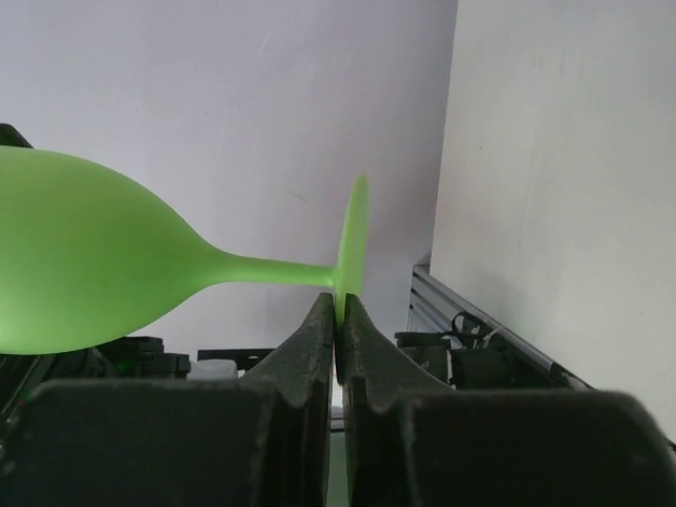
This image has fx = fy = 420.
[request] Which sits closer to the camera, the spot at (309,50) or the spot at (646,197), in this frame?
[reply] The spot at (646,197), it seems.
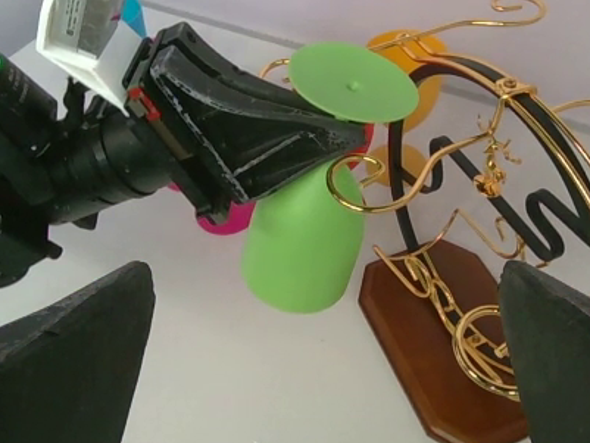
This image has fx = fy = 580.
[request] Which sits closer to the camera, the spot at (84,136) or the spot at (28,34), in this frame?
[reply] The spot at (84,136), it seems.
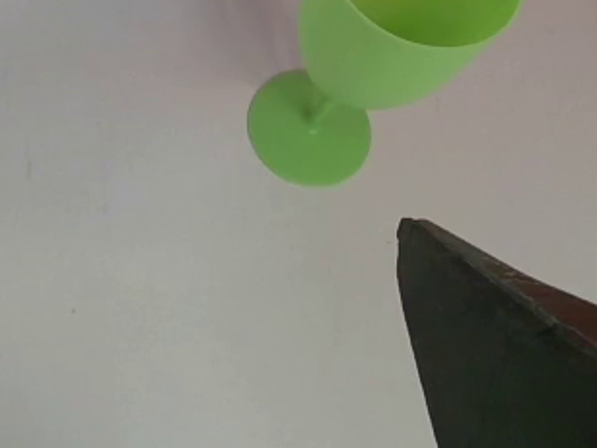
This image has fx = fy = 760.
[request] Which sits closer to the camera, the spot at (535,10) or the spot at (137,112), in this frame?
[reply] The spot at (137,112), it seems.
